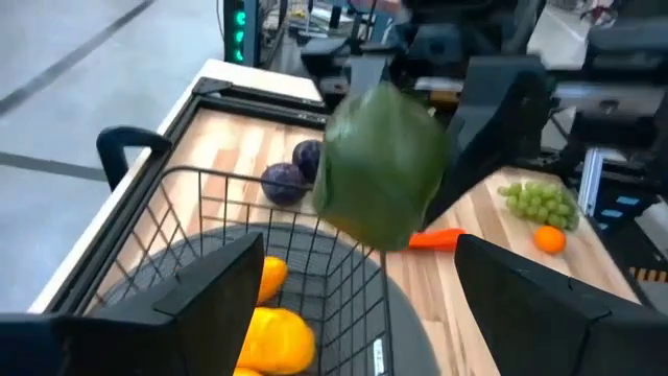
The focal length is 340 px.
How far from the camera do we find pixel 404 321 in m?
0.397

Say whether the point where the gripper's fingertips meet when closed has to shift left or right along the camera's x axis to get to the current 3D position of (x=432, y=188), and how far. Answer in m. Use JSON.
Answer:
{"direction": "right", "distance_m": 0.026}

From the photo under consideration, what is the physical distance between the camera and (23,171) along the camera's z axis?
1.404m

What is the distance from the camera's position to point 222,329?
77 millimetres

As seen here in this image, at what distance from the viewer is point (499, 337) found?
8.5 centimetres

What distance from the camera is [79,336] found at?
39 mm

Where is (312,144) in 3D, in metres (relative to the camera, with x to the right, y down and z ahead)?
(-0.035, -0.070, 0.510)

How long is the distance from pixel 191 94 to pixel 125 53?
207.6 cm

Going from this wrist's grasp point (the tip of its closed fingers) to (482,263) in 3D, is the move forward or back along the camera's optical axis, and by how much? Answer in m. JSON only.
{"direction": "back", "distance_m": 0.019}

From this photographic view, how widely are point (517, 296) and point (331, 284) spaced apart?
0.350m

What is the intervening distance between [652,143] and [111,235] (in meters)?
0.478

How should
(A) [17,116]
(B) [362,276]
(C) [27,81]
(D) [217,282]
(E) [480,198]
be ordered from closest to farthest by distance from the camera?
(D) [217,282] < (B) [362,276] < (E) [480,198] < (A) [17,116] < (C) [27,81]

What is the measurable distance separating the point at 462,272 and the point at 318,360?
0.292 m

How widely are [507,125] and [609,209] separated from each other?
0.795 metres

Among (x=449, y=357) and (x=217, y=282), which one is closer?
(x=217, y=282)

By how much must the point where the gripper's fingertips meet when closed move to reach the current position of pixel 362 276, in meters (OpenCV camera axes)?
(0.024, 0.089, 0.319)

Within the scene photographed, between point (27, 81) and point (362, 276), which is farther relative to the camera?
point (27, 81)

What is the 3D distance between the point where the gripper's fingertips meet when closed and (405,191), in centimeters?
2.6

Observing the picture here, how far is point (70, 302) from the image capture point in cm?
32.8

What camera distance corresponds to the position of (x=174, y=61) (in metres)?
2.248

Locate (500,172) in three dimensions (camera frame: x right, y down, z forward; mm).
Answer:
(323, -36, 662)

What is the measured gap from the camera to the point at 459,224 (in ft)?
1.753

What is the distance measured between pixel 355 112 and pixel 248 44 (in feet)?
5.759

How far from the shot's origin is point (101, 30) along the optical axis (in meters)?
2.344

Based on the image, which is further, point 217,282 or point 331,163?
point 331,163

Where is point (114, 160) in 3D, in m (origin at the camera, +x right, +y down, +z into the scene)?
(-0.321, -0.044, 0.485)

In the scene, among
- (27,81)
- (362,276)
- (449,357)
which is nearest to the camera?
(449,357)
